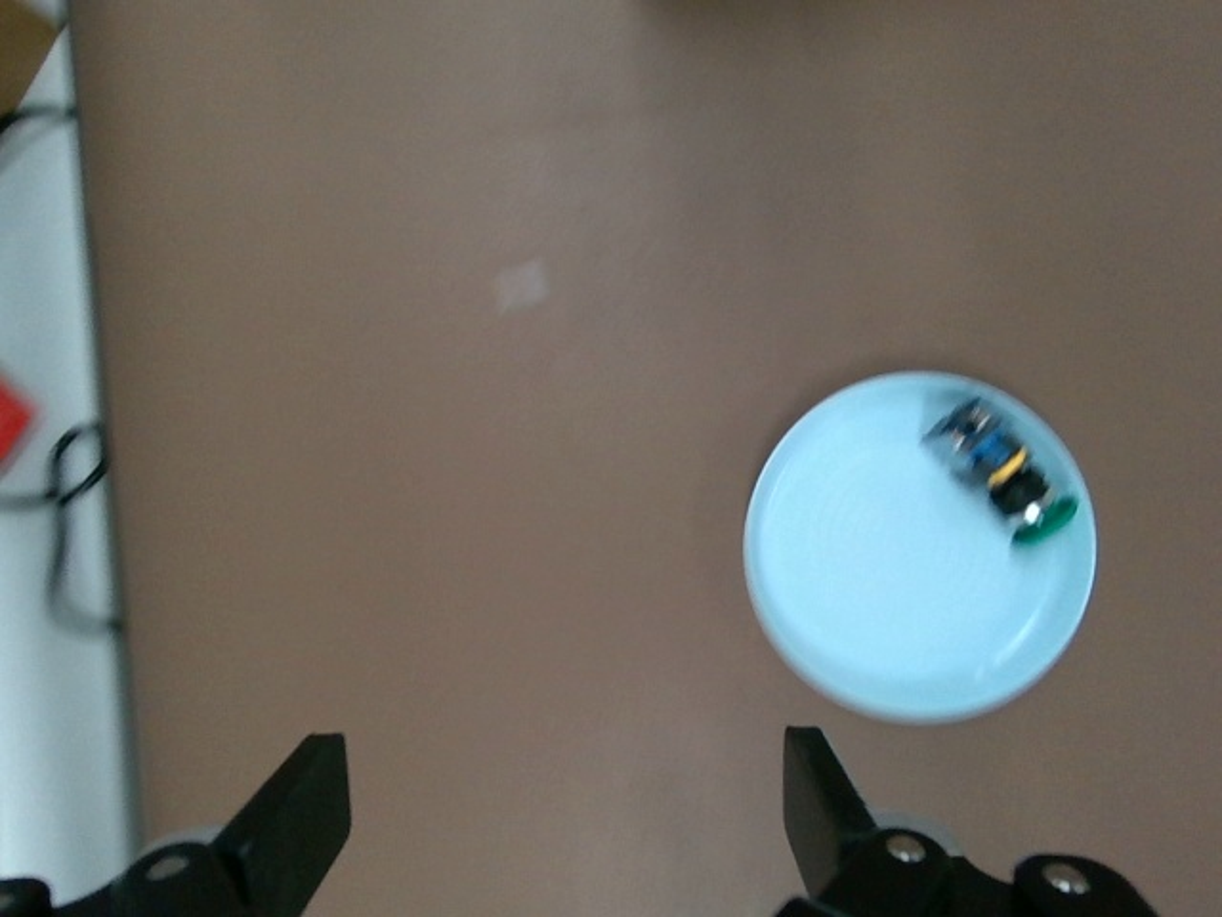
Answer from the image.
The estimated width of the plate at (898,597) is 18.3cm.
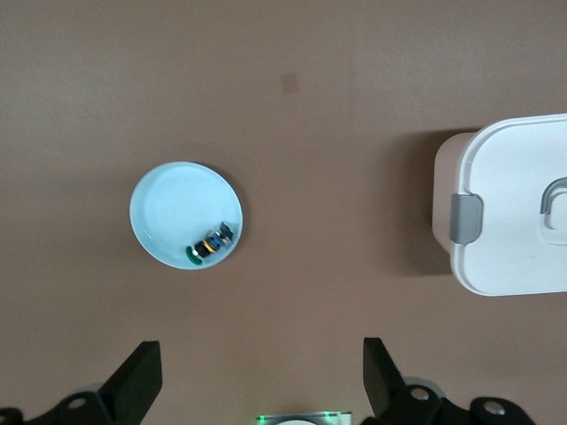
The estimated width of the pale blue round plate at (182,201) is 18.8cm.
